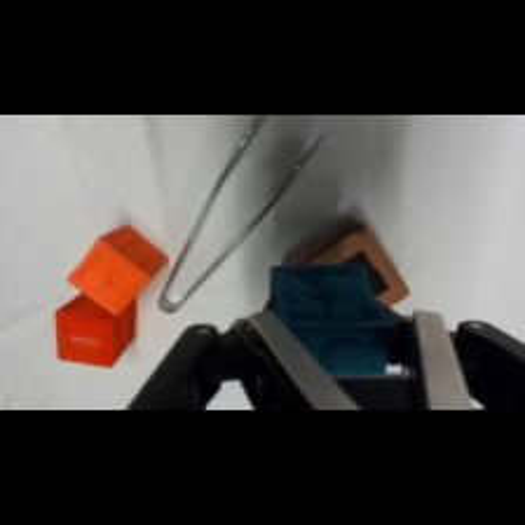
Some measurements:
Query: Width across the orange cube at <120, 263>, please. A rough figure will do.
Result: 7 cm
